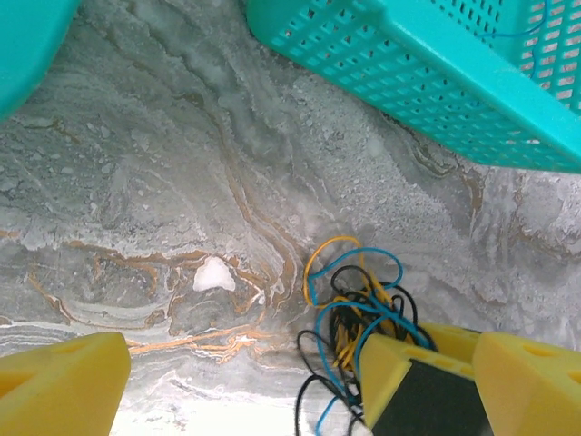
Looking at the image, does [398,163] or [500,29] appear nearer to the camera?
[398,163]

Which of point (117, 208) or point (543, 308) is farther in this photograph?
point (543, 308)

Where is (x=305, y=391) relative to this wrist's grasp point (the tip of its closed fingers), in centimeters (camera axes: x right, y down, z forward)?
(0.5, 6.2, 10.7)

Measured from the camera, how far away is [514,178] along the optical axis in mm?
282

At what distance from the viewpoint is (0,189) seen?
0.482ft

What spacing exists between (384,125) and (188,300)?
0.16 metres

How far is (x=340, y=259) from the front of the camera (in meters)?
0.21

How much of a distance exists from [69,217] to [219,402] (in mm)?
115

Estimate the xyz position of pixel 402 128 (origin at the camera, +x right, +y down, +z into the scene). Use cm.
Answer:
(7.2, -6.0, 23.7)

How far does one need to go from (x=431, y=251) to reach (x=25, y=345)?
0.23 metres

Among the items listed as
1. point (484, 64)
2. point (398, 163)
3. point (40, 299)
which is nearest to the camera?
point (484, 64)

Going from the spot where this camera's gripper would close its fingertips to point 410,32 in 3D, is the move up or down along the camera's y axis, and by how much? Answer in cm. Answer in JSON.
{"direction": "up", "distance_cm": 9.0}

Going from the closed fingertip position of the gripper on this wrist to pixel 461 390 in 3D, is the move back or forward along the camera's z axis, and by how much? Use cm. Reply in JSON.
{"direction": "forward", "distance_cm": 3.3}

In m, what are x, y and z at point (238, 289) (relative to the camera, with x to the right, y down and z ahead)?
(-0.030, 0.037, 0.186)

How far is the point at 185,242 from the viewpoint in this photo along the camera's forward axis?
0.580 ft

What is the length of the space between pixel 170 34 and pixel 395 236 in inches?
6.81

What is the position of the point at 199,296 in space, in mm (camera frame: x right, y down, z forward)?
(-48, 39, 178)

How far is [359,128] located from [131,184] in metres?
0.14

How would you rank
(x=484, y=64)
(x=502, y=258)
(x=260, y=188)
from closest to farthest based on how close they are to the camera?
(x=484, y=64) → (x=260, y=188) → (x=502, y=258)

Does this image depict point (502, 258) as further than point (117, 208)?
Yes

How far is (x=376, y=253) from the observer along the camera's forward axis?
224mm

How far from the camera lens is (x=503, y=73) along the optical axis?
0.397ft

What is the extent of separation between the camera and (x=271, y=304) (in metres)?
0.19

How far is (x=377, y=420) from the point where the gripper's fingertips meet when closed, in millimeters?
78

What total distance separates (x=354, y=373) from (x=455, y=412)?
79mm

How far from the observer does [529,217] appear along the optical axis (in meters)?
0.29

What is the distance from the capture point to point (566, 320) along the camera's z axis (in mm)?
302
